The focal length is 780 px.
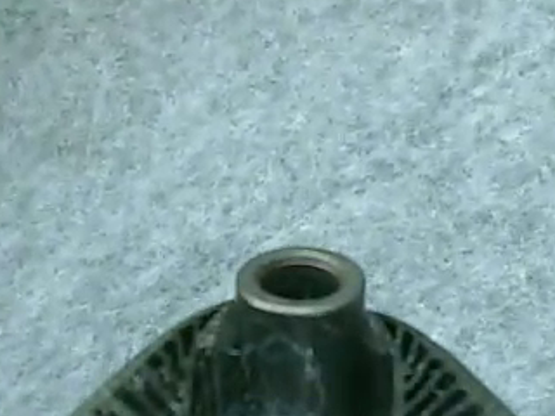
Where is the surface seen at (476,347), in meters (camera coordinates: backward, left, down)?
(-0.187, -0.048, 0.034)

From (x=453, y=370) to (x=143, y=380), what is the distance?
0.138 ft

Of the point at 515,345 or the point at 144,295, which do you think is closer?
the point at 515,345

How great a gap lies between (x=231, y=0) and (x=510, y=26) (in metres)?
0.082

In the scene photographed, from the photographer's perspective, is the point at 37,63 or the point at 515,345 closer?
the point at 515,345

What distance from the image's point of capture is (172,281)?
21.1cm

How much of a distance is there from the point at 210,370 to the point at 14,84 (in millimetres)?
156

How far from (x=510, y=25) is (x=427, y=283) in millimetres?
75

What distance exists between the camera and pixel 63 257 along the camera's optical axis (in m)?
0.220

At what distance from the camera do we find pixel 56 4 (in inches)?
9.68

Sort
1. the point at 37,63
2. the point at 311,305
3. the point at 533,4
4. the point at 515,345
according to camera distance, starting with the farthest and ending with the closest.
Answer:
the point at 37,63 > the point at 533,4 > the point at 515,345 > the point at 311,305

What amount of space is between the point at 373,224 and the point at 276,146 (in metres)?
0.035

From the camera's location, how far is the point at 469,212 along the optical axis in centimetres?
19.7

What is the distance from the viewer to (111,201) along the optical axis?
0.727 ft

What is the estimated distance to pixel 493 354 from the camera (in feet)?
0.609

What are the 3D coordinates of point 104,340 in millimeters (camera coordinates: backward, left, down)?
(-211, 44, 34)

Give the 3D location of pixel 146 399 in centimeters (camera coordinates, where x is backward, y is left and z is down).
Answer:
(-10.3, 1.7, 2.4)

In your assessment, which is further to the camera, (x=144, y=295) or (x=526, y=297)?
(x=144, y=295)

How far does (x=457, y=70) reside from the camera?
0.684ft

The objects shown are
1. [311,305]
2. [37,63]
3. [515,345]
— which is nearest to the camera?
[311,305]

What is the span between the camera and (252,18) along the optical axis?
0.750 feet

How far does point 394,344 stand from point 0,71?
6.82 inches

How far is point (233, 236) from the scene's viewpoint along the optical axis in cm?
21.0
